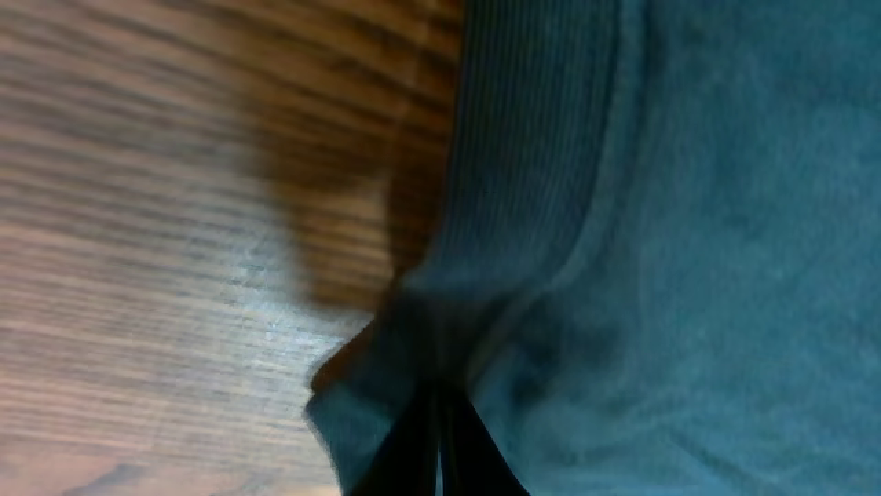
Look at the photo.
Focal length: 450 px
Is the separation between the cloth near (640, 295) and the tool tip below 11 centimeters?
yep
